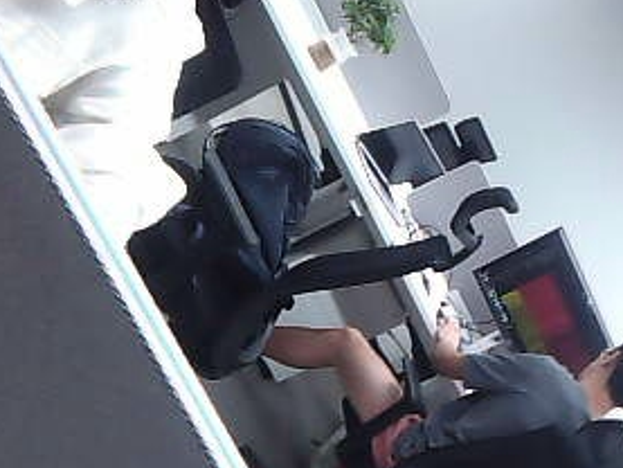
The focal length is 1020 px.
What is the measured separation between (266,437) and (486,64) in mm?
1747

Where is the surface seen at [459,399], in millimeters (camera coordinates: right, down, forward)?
(444, 494, 3016)

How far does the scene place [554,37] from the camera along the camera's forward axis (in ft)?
13.468

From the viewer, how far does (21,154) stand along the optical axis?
300 mm

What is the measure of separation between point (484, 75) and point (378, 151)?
969 millimetres

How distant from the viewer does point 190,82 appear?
121.9 cm

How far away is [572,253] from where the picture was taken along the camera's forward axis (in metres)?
3.845

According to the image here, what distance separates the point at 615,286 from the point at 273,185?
191.3 cm

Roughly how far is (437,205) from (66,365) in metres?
3.432

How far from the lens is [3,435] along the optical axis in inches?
12.21

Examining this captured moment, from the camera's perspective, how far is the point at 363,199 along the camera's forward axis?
2.940 m

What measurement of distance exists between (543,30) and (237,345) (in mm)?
2244

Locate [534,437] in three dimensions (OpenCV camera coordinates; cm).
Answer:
(62.6, 57.1, 280.4)

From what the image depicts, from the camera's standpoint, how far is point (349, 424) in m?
3.275

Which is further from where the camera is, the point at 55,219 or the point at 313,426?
the point at 313,426

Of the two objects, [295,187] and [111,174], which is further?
[295,187]

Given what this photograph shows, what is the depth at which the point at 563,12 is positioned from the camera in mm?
4121

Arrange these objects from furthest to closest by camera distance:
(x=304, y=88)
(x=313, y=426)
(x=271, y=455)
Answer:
(x=313, y=426) → (x=271, y=455) → (x=304, y=88)

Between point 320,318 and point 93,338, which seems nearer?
point 93,338

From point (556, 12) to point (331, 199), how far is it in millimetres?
1521

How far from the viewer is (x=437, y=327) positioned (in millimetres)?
3337

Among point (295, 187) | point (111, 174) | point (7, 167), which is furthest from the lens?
point (295, 187)

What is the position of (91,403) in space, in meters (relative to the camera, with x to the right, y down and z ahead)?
(-0.065, 0.050, 0.306)
